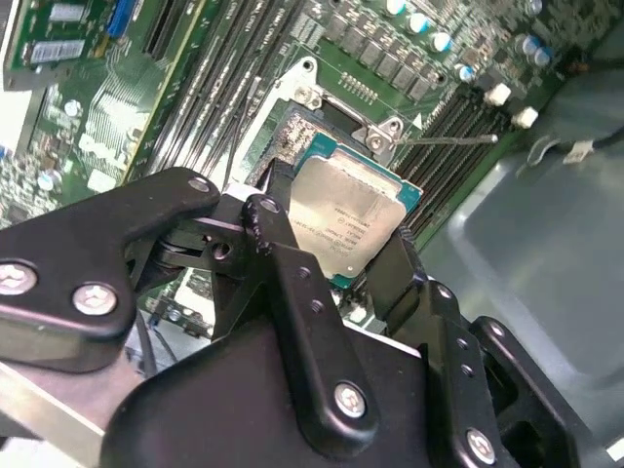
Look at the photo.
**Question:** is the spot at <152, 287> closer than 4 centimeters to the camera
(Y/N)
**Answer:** N

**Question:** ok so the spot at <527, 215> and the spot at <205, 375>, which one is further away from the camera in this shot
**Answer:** The spot at <527, 215>

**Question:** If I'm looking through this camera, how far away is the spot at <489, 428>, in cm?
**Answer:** ~7.4 centimeters

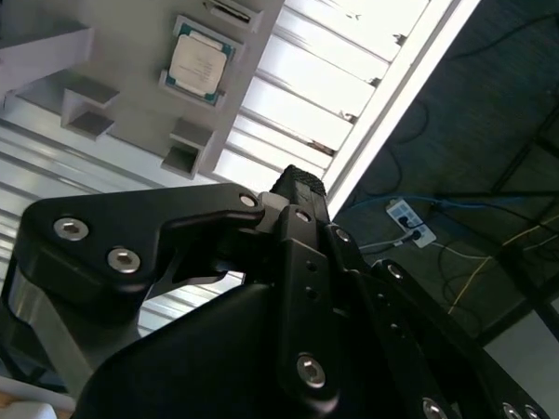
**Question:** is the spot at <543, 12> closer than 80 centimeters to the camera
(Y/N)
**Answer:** N

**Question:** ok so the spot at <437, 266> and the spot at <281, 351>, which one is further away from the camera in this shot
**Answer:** The spot at <437, 266>

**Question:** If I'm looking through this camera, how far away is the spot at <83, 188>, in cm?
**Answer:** ~40.9 centimeters

